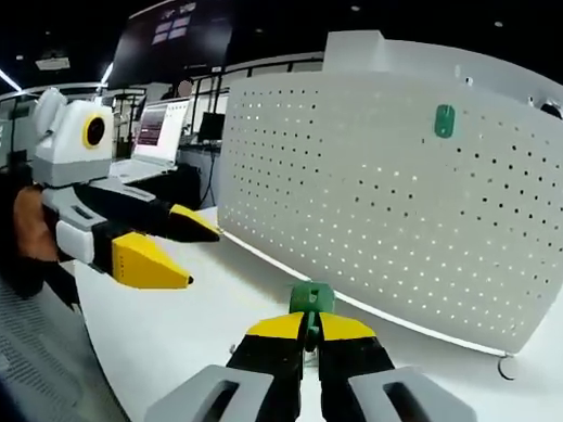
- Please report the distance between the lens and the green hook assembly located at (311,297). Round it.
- 5 inches
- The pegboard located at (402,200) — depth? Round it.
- 11 inches
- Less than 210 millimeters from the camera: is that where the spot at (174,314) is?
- no
